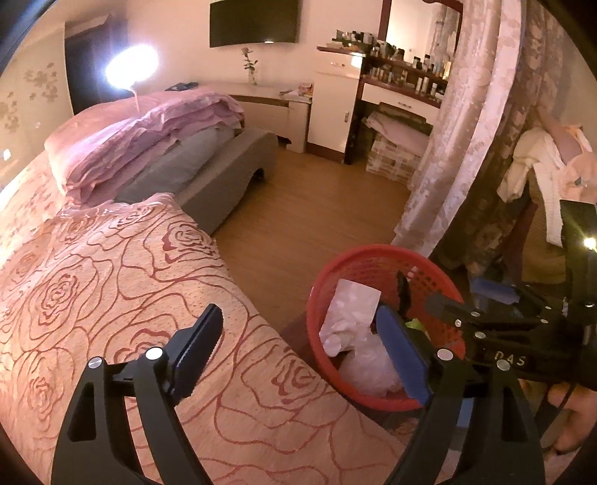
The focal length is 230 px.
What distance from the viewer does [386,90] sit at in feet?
3.353

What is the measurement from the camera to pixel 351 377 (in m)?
0.209

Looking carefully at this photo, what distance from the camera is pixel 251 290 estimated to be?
87.2 centimetres

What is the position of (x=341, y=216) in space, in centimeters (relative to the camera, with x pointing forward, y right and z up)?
(116.6, 22.2, 16.3)

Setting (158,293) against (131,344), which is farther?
(158,293)

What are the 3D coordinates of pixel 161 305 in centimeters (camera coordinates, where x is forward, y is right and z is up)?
(16.7, -11.5, -4.8)

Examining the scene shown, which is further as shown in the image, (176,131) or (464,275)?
(464,275)

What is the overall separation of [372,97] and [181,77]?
7.374ft

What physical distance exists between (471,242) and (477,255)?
0.231 ft

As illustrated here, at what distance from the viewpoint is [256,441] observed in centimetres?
11.0

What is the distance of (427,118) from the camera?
101.1cm

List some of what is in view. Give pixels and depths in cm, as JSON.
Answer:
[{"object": "rose bedspread", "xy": [112, 269], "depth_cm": 18.1}]

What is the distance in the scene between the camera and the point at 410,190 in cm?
132.5

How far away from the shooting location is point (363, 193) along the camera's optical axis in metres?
1.325

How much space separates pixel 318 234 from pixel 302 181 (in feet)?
1.433

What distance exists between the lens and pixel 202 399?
12.4cm

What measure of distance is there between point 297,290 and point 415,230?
52.0cm

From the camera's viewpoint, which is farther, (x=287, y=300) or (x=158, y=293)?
(x=287, y=300)
